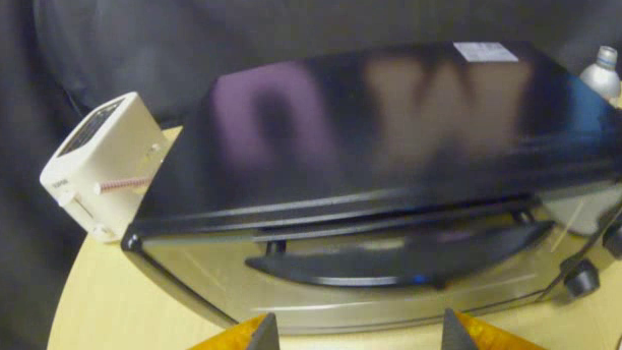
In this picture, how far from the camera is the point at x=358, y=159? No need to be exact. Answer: 17 cm.
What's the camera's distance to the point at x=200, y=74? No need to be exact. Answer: 67 cm.
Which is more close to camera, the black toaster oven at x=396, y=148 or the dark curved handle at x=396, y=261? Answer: The dark curved handle.
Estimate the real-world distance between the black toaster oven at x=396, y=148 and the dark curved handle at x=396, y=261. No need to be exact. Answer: 7 cm.
